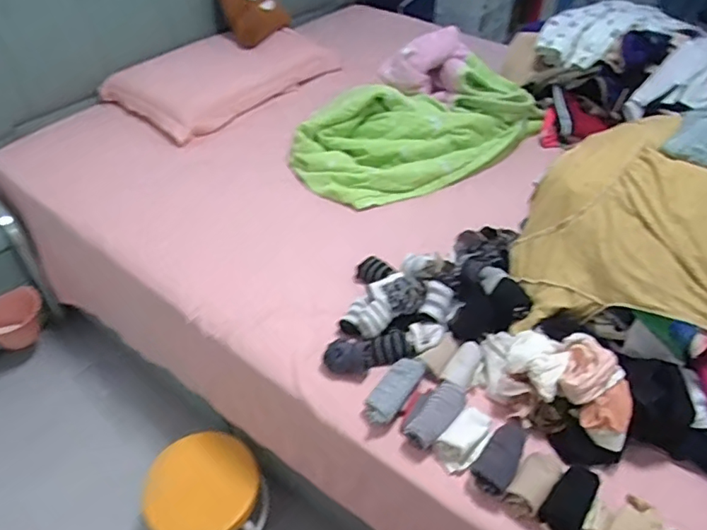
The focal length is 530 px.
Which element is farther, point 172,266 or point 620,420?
point 172,266

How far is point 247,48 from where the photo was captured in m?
1.94

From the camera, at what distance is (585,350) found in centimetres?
88.7

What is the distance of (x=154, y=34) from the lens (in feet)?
5.97

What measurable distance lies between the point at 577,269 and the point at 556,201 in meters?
0.17

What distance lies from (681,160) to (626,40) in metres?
0.76

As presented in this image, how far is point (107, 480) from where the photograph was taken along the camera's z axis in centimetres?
145.8

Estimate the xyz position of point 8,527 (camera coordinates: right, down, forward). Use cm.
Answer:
(-87.4, 66.6, 134.8)

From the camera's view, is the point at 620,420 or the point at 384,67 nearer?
the point at 620,420

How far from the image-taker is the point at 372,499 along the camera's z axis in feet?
3.30

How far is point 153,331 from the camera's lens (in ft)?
4.37

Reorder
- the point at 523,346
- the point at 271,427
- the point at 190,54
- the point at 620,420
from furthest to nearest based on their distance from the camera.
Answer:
1. the point at 190,54
2. the point at 271,427
3. the point at 523,346
4. the point at 620,420

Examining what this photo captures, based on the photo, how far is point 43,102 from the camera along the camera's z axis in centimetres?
162.3

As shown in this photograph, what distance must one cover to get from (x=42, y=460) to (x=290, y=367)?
93.1cm

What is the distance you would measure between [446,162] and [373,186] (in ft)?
0.70

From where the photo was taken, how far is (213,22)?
1.90m

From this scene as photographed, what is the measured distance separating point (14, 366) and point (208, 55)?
1.22m

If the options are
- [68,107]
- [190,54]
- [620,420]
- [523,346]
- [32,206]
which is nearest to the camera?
[620,420]

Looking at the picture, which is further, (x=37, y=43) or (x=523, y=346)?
(x=37, y=43)

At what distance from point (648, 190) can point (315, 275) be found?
69.1cm

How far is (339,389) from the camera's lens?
99.5 centimetres

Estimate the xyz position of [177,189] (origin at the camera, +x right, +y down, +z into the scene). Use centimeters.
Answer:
(-50.5, -21.7, 152.1)

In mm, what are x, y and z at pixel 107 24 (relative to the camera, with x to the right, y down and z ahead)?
(-794, -775, 1713)
